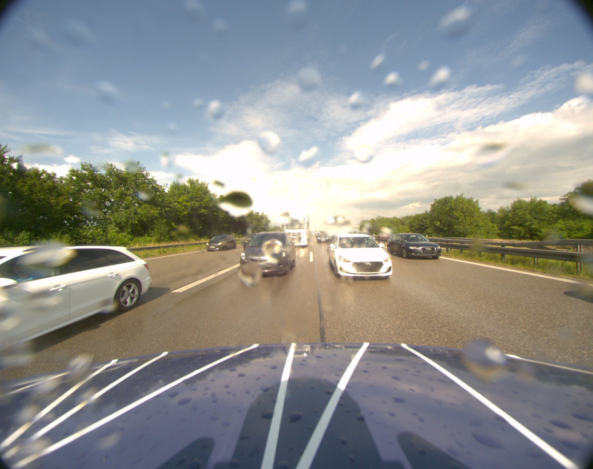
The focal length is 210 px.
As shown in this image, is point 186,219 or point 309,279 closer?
point 309,279

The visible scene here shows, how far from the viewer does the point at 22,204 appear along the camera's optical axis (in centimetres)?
1377

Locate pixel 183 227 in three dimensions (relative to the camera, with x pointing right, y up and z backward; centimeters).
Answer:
(-1555, 92, -2921)

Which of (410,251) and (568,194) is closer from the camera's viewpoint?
(410,251)

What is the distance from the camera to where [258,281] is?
743 centimetres

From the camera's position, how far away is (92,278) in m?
3.75

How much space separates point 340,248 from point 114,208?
22.6m

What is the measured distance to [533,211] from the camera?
35728 millimetres

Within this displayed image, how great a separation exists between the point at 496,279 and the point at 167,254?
2143cm

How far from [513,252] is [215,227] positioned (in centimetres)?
3676

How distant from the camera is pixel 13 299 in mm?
2550

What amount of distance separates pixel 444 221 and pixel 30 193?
229 feet

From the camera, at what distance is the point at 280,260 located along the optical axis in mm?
7553

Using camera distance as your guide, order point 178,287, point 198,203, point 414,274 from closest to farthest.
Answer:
point 178,287 → point 414,274 → point 198,203

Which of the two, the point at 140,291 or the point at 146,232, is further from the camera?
the point at 146,232

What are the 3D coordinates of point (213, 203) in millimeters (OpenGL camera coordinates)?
(-12804, 4774, -32749)

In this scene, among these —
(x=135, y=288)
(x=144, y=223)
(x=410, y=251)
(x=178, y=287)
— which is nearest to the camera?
(x=135, y=288)

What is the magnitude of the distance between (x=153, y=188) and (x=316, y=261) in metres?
22.4

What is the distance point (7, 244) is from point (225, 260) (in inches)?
418

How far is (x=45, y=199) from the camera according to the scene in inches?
587

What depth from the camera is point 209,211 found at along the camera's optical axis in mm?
34741

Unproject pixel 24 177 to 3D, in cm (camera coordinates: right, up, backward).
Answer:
(-2007, 422, -1555)

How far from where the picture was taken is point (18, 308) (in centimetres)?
267
